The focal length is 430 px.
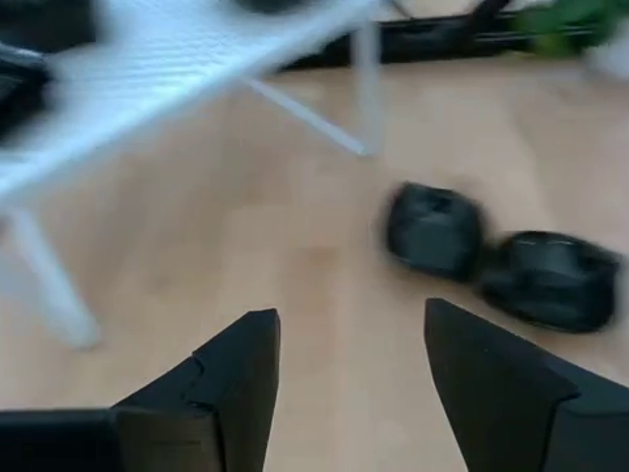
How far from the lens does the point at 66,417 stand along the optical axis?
35mm

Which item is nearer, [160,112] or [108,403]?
[160,112]

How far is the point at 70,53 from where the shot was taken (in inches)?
11.85

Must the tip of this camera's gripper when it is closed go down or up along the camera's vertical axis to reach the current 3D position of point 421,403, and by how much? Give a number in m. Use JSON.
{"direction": "down", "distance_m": 0.090}

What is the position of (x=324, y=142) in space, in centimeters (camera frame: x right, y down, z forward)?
(1.0, -10.0, 45.5)

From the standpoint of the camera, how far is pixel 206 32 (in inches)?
12.00

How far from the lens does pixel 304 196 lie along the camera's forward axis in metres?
0.408

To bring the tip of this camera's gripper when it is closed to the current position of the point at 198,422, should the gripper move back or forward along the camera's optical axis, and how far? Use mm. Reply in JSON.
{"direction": "back", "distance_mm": 56}

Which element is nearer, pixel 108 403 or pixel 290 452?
pixel 290 452

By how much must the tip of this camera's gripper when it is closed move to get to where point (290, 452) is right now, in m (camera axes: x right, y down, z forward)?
(-0.024, 0.117, 0.157)

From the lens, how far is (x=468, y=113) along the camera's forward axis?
46.2 centimetres

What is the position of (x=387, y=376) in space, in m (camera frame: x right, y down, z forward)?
(0.050, 0.097, 0.292)

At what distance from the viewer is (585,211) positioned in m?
0.364

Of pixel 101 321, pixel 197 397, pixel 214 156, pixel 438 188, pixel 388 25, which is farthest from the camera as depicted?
pixel 388 25

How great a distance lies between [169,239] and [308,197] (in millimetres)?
135

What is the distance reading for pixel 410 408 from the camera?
10.90 inches

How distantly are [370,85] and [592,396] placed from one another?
344 mm

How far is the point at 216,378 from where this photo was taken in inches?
2.60

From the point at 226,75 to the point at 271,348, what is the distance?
0.725ft

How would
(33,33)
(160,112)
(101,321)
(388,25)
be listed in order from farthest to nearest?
(388,25) → (101,321) → (33,33) → (160,112)

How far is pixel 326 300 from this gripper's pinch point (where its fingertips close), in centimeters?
22.7

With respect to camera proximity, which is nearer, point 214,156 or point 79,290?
point 79,290

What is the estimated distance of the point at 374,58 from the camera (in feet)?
1.152

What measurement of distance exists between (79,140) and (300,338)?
195 millimetres

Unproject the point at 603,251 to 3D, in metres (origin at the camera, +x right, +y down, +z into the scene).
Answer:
(0.206, 0.011, 0.303)

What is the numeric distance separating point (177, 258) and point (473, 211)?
254mm

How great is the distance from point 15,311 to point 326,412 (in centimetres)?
27.8
